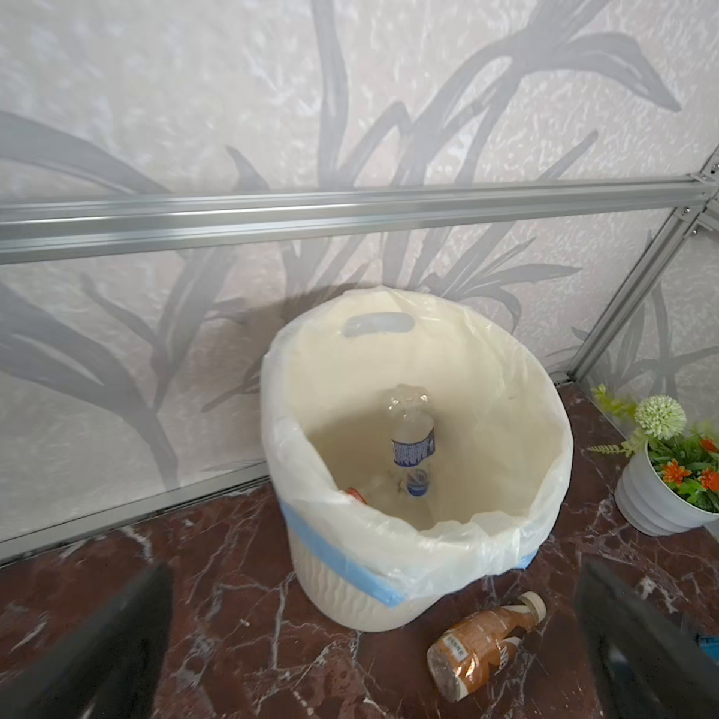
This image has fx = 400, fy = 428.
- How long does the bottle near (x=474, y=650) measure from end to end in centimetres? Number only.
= 16.4
